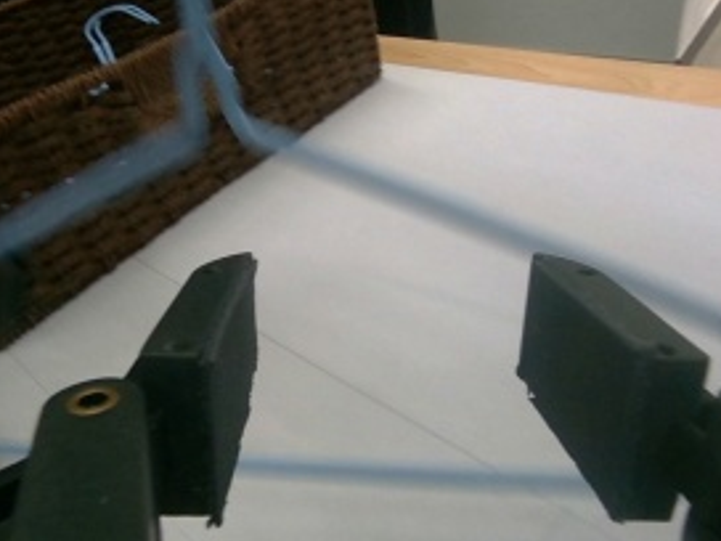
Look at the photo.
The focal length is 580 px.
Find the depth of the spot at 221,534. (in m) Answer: 0.222 metres.
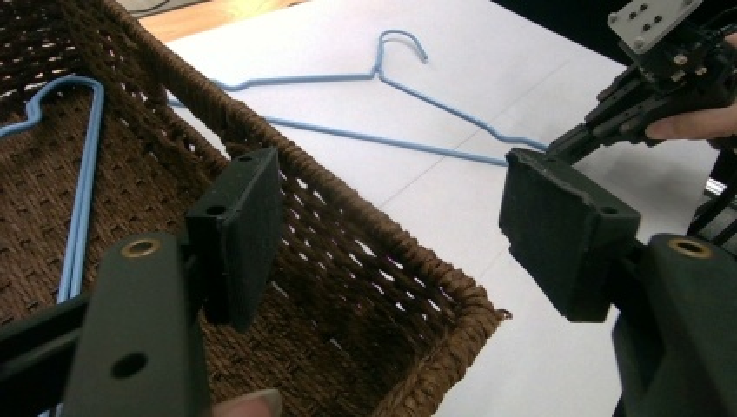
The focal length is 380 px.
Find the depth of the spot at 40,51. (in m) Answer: 0.298 metres.
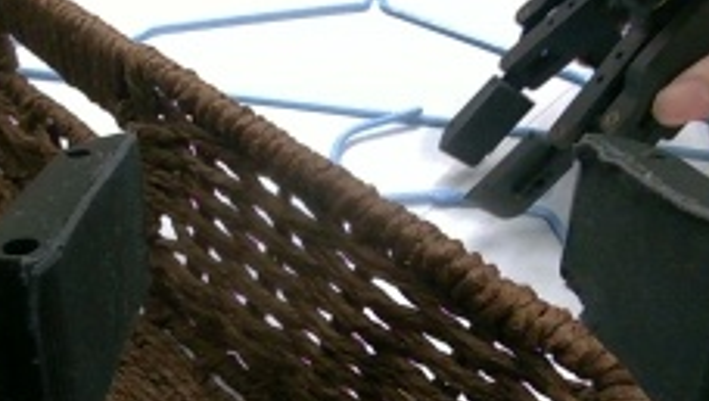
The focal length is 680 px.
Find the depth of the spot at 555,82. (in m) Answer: 0.381 metres.
